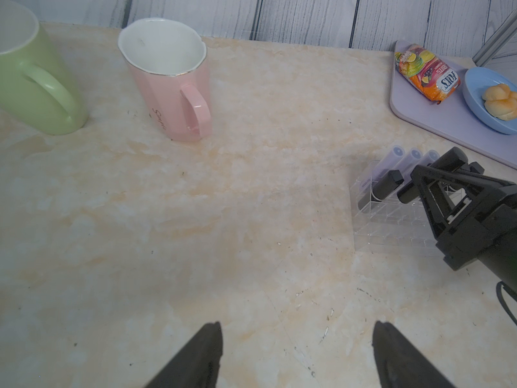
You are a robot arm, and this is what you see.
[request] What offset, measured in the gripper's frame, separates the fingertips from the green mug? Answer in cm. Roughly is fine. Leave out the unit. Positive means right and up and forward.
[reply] -25, 7, 18
